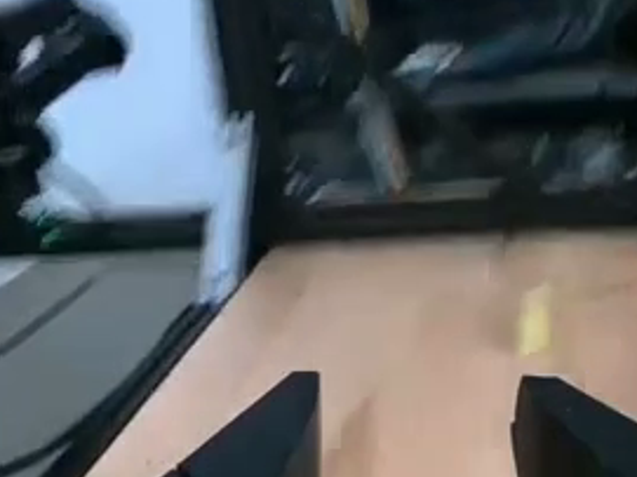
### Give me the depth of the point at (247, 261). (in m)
Maybe 0.622 m.

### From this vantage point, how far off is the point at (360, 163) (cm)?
The camera is 66.9 cm from the point at (360, 163).

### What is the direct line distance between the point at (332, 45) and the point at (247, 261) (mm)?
approx 192 mm

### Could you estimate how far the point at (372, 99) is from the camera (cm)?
It's 64.2 cm away.

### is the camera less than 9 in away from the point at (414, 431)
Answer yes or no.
no

